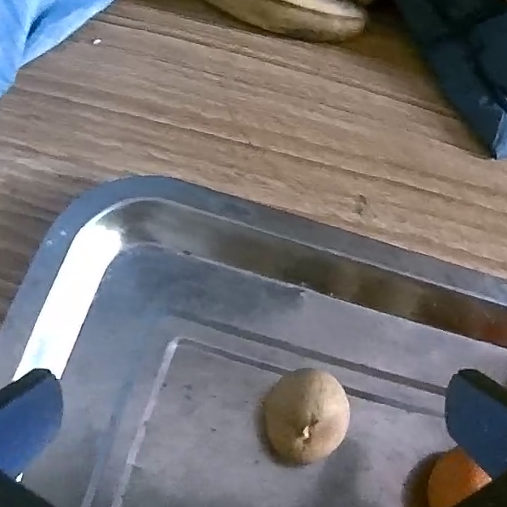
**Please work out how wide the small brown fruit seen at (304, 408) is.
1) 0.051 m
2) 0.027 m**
2) 0.027 m

